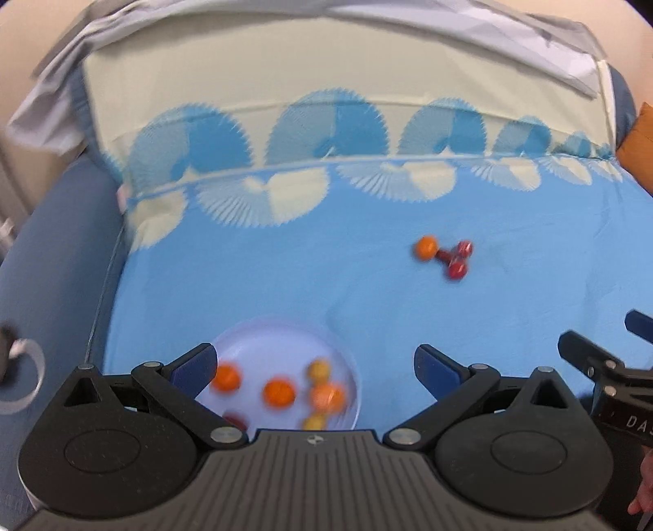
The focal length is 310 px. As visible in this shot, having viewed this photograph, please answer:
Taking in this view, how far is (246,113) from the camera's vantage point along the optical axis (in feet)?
1.763

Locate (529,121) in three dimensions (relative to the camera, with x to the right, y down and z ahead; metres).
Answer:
(0.617, -0.443, 0.645)

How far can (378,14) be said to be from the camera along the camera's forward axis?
442 millimetres

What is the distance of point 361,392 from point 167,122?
0.585 m

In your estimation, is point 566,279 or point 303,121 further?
point 303,121

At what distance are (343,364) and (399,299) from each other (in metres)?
0.140

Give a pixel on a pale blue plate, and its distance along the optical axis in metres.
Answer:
(281,339), 0.378 metres

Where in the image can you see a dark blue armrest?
[52,253]

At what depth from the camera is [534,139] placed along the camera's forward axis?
686mm

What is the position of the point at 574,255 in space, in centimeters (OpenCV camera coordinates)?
(52.7, -3.5, 45.6)

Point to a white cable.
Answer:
(40, 365)

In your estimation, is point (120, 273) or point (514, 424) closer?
point (514, 424)

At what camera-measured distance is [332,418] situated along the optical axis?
12.05 inches

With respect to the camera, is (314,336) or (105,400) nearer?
(105,400)

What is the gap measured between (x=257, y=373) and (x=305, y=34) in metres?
0.602

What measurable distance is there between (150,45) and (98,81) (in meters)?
0.133

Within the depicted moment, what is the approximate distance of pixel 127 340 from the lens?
0.376m

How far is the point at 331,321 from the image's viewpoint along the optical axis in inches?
16.14

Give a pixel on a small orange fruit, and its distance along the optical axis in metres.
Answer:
[427, 247], 0.460 metres

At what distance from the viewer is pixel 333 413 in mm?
304

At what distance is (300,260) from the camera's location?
486 millimetres

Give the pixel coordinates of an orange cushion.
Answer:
(638, 143)
